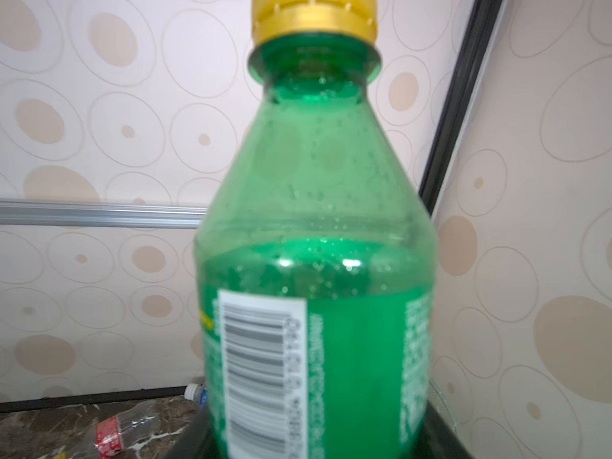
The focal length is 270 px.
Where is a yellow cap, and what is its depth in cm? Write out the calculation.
Pixel: (279, 17)
Edge pixels: (252, 23), (376, 23)
Size in the image = 376 - 252 = 124 px
Actual size: about 3.2 cm
Depth = focal length * actual size / size in the image = 270 * 3.2 / 124 = 7.0 cm
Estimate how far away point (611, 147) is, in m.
0.28
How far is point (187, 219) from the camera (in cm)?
46.4
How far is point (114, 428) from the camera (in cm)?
49.1
